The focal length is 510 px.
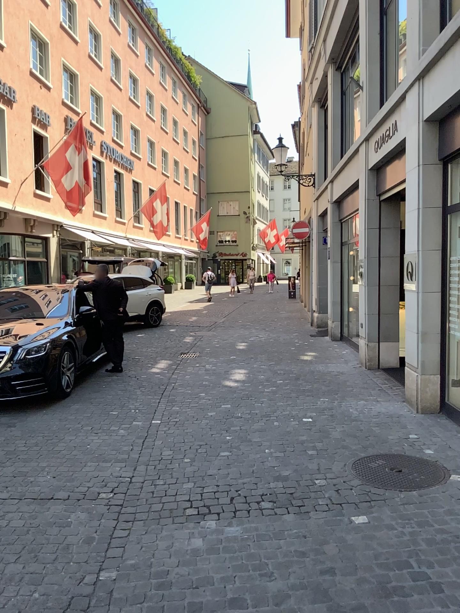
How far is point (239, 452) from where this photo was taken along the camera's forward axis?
4.41 meters

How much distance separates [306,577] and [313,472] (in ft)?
4.52

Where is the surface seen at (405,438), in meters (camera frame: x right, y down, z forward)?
(1.58, 1.21, 4.64)

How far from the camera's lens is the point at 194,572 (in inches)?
107

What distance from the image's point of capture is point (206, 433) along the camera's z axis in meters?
4.92

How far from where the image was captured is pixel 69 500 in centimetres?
357

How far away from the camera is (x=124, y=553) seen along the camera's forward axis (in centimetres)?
291

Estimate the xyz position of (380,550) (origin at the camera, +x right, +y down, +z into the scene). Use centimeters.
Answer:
(84, 137, 285)

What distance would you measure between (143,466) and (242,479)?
32.9 inches

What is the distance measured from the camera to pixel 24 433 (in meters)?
4.91

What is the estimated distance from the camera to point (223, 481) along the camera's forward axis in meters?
3.84

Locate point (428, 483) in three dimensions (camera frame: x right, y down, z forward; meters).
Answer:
(1.42, 1.29, 3.68)

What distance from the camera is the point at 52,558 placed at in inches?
113

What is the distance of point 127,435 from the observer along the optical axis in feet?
16.0
